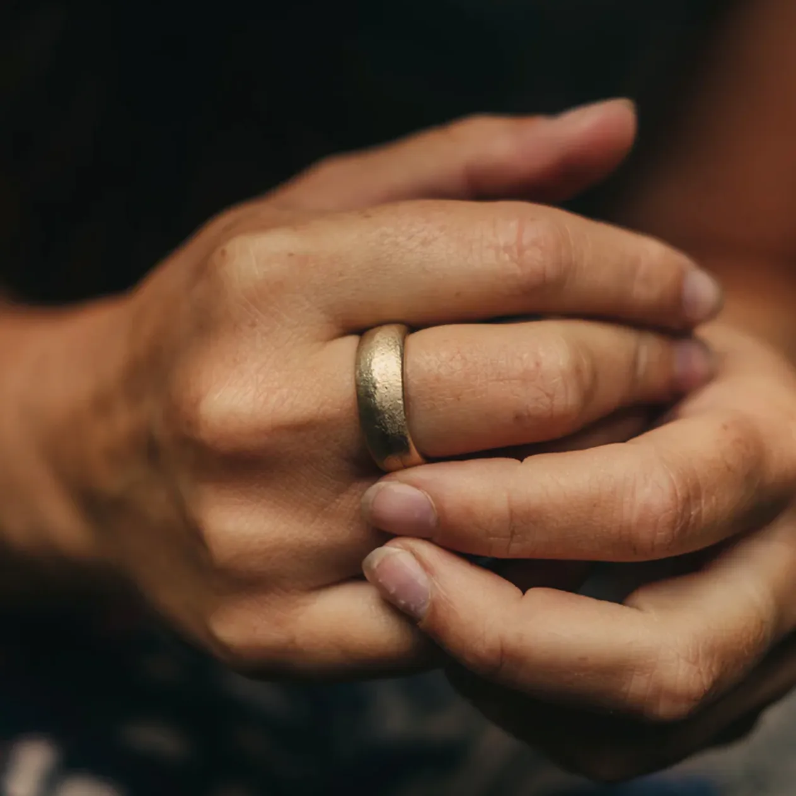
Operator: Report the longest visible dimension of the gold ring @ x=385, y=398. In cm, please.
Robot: 2.1 centimetres
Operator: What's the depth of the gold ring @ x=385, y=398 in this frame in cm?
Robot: 18.1 centimetres
